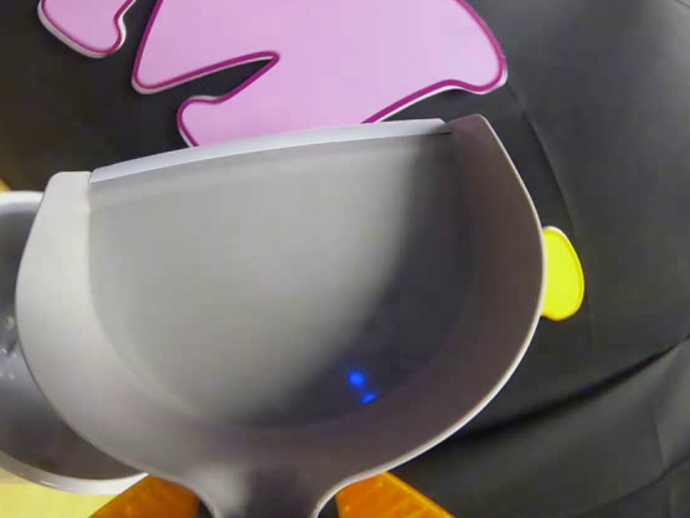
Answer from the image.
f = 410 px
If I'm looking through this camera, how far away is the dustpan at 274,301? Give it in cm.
Its depth is about 15 cm.
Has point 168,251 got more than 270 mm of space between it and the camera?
No.
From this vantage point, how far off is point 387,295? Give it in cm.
Depth: 16 cm.
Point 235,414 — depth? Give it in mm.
Somewhere near 141 mm.
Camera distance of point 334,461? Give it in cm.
It's roughly 11 cm from the lens.
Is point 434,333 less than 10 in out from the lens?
Yes.
